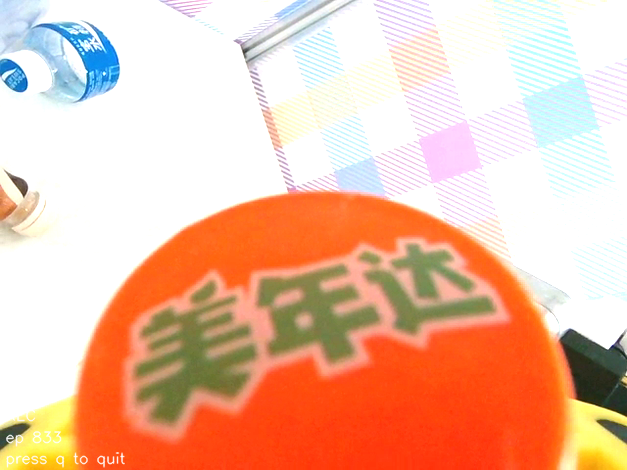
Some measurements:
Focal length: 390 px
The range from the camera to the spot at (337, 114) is 76cm.
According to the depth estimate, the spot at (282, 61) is 79cm from the camera.
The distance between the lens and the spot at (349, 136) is 76cm.
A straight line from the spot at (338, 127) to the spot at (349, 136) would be 3cm long.
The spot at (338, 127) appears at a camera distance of 76cm.
